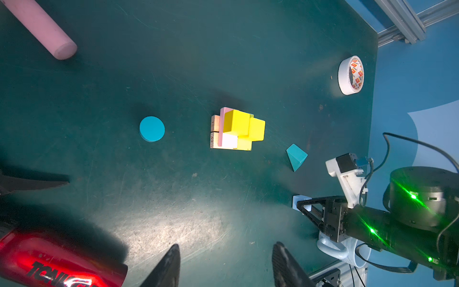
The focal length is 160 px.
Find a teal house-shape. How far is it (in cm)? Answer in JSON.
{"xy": [296, 156], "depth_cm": 36.2}
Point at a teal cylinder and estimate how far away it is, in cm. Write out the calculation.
Location: (152, 129)
Opposite edges: (140, 132), (163, 124)
Span in pixels = √((163 - 140)² + (132 - 124)²) = 24 px
Real span ≈ 3.0 cm
Depth = focal length · real span / span in pixels = 160 · 3.0 / 24 = 20.0 cm
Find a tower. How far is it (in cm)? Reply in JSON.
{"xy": [237, 130], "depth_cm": 23.7}
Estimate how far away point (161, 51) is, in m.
0.235
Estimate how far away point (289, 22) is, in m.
0.351
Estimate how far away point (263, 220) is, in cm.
35.0
